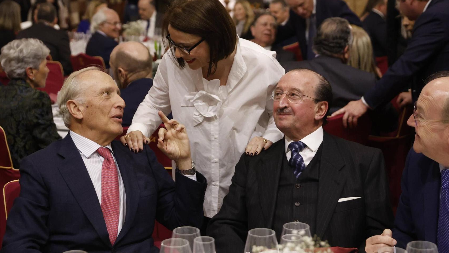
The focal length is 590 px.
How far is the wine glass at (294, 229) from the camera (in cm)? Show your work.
Edge pixels: (282, 228), (310, 229)
Real span ≈ 7.5 cm
Apparent span = √((310 − 282)² + (229 − 228)²) = 28 px
Distance from the camera = focal length × real span ÷ apparent span = 590 × 7.5 ÷ 28 = 158.0 cm
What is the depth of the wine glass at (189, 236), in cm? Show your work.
Edge pixels: (172, 231), (193, 244)
Real span ≈ 6.7 cm
Apparent span = √((193 − 172)² + (244 − 231)²) = 25 px
Distance from the camera = focal length × real span ÷ apparent span = 590 × 6.7 ÷ 25 = 158.1 cm
